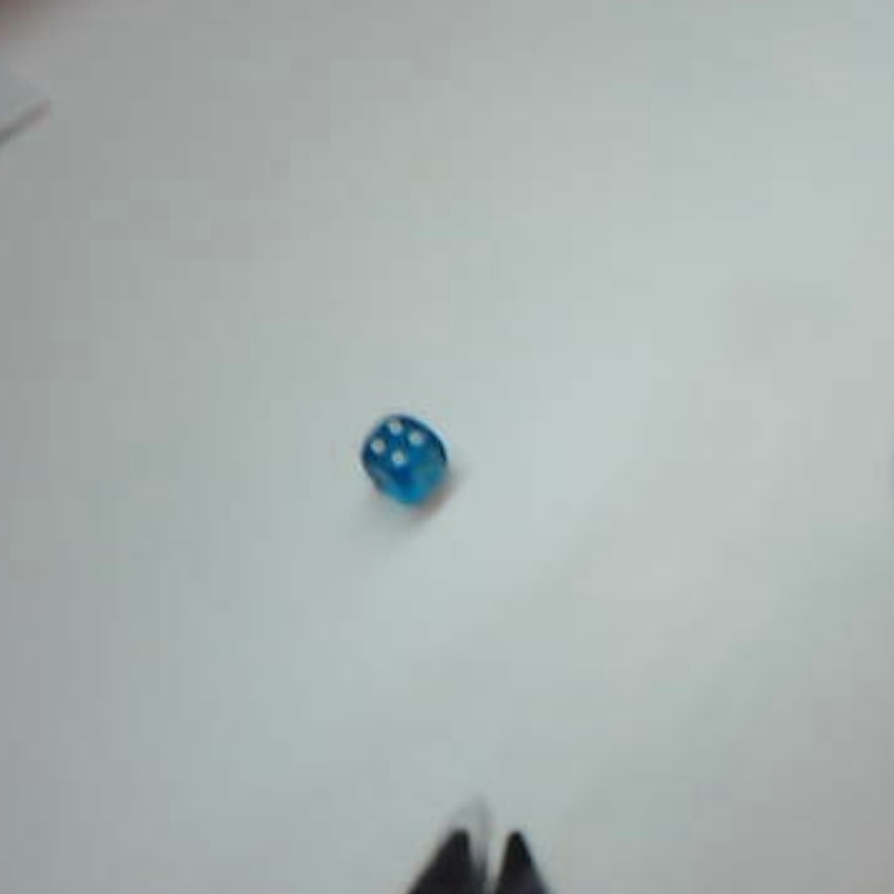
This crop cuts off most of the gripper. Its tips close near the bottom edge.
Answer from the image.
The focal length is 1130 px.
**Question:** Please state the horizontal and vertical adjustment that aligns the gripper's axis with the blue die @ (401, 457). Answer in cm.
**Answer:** 2.6 cm left, 2.4 cm down.

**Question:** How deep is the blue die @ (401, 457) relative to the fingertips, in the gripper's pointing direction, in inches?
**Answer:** 4.3 in.

